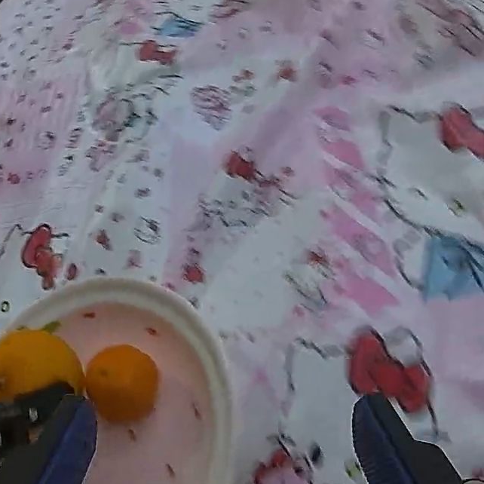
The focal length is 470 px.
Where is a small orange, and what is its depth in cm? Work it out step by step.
Location: (123, 378)
Opposite edges: (122, 344), (122, 421)
Size in pixels = 421 - 344 = 77 px
True size ≈ 4.3 cm
Distance = focal length · true size / size in pixels = 470 · 4.3 / 77 = 26.2 cm
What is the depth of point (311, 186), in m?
0.281
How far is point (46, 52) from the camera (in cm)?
46.2
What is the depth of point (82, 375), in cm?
26.1
